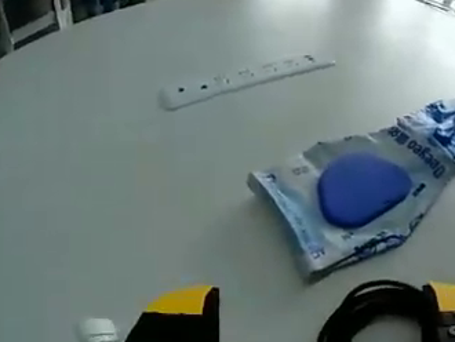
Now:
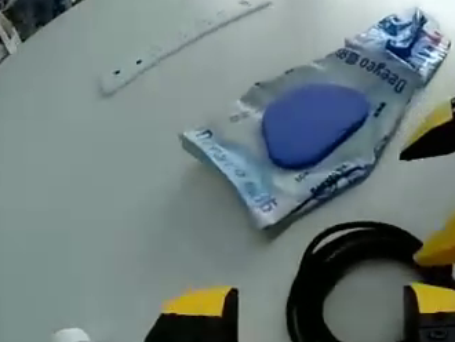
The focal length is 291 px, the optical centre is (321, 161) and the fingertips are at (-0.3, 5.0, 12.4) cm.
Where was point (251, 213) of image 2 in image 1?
[303, 257]
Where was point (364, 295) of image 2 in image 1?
out of view
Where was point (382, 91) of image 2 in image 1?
[423, 174]
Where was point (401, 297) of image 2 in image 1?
out of view
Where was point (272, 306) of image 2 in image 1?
out of view
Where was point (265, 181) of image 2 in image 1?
[316, 232]
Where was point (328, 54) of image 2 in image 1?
[382, 129]
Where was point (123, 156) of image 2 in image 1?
[179, 175]
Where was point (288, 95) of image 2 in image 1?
[346, 160]
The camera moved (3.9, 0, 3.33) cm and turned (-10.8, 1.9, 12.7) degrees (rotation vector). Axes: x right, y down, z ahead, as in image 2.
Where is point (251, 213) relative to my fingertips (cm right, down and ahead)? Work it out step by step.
In image 1: (303, 257)
Lens distortion: small
Corrected for the turn = (303, 257) rotated by (10.8, -1.9, -12.7) degrees = (309, 202)
Disparity in x = 309 - 251 = 58 px
Pixels from centre = 309 - 321 = -12 px
Depth = (focal length · move right - pixels from centre · move ahead) / disparity = (291 · 3.9 - (-12) · 3.33) / 58 = (1134.9 - (-39.96)) / 58 = 1174.86 / 58 = 20.3 cm
Right of the camera ≈ -5.0 cm
Down from the camera ≈ 3.7 cm
Offset = (right, down, depth) - fingertips = (-5.0, 3.7, 20.3) - (-0.3, 5.0, 12.4) = (-4.7, -1.3, 7.9) cm
Between the fingers? no
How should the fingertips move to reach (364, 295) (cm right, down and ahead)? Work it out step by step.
In image 1: out of view, so can't triangulate
Depth by eye ≈ 18.3 cm
Right of the camera ≈ 3.0 cm
Down from the camera ≈ 9.2 cm
Offset = (right, down, depth) - fingertips = (3.0, 9.2, 18.3) - (-0.3, 5.0, 12.4) = (3.3, 4.2, 5.9) cm
Between the fingers? no
